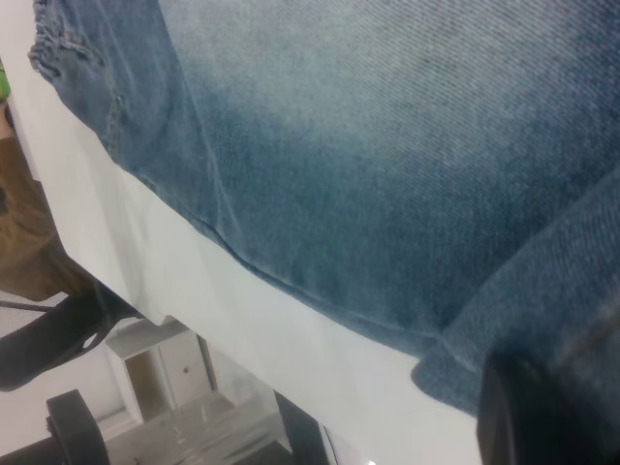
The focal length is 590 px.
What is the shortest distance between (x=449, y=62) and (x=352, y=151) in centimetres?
4.9

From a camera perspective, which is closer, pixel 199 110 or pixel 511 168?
pixel 511 168

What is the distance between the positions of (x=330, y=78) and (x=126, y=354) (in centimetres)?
216.7

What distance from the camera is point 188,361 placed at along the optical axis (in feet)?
7.524

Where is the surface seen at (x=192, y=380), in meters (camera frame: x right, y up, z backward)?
(-0.443, -0.557, -2.318)

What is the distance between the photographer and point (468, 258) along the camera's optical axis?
17.0 cm

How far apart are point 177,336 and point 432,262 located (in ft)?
7.097

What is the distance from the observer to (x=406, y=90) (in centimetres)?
16.8

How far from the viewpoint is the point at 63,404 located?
0.457 metres

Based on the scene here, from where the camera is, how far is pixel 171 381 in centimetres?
227.5

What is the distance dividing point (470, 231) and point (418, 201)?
0.063ft

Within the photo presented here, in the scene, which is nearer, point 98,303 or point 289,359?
point 289,359

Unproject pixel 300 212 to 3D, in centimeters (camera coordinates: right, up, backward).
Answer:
(-0.2, 1.0, -23.2)

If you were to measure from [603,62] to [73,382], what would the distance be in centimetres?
242.2

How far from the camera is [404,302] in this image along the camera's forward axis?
0.642 ft

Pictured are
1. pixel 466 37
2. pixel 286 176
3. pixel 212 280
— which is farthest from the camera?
pixel 212 280

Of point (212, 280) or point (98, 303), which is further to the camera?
point (98, 303)

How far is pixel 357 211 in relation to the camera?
203 millimetres

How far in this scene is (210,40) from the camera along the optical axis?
238 millimetres

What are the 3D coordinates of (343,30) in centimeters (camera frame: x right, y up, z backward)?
(1.2, 6.3, -18.0)

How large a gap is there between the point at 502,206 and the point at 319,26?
0.269 ft

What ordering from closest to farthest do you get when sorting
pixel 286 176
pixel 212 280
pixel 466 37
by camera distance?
pixel 466 37 → pixel 286 176 → pixel 212 280

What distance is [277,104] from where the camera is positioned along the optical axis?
0.219 meters
